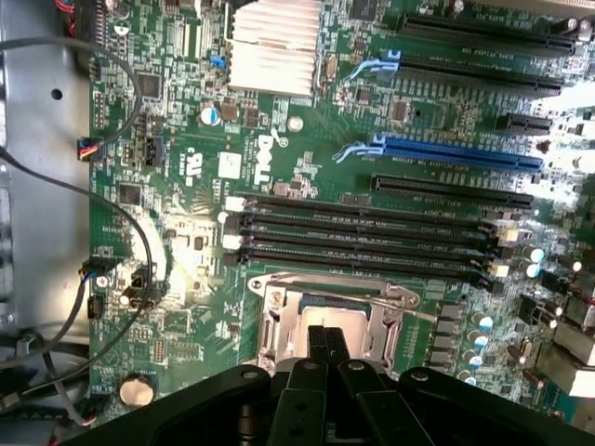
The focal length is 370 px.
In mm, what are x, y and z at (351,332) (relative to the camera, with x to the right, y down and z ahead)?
(32, 62, 216)

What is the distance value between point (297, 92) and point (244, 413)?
0.148 meters

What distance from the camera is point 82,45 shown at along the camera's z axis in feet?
0.568

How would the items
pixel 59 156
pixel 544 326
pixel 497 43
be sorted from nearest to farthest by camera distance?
pixel 497 43 < pixel 59 156 < pixel 544 326

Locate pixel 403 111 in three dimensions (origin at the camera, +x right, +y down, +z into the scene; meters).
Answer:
(0.057, -0.062, 0.196)

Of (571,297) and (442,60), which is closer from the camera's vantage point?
(442,60)

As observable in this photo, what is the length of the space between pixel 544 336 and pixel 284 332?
0.547ft

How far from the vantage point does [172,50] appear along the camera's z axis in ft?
0.609

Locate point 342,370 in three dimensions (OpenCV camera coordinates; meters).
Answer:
(0.013, 0.042, 0.106)

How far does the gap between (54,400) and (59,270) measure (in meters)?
0.096

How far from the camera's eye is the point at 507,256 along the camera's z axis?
0.197 m

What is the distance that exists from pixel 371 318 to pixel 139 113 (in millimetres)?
171

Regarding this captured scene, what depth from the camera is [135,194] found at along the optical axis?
201 mm

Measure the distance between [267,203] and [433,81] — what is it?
4.29 inches

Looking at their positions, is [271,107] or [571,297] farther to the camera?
[571,297]

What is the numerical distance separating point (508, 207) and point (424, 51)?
0.315 feet

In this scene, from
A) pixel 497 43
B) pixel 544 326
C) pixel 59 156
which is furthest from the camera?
pixel 544 326

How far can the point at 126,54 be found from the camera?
0.608 feet

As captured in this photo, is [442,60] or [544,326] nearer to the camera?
[442,60]

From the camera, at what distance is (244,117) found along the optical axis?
194 millimetres

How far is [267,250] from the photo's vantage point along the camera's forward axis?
8.24 inches

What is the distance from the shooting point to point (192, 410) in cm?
8.2

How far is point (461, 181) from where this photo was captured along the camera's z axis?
20.7 cm
